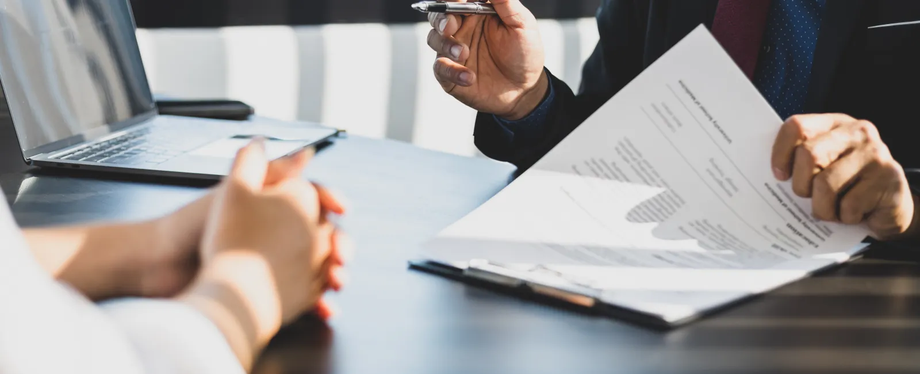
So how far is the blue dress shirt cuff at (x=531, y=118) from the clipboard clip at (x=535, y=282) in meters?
I get 0.471 meters.

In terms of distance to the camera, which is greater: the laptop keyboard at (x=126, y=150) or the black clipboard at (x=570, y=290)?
Probably the laptop keyboard.

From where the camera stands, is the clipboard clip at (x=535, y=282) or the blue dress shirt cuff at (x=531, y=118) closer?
Looks like the clipboard clip.

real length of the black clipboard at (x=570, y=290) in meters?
Looks like 0.305 meters.

